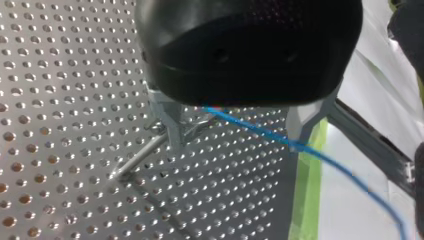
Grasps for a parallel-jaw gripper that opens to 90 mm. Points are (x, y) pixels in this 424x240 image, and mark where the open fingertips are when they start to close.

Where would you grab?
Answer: [[332, 157], [333, 179]]

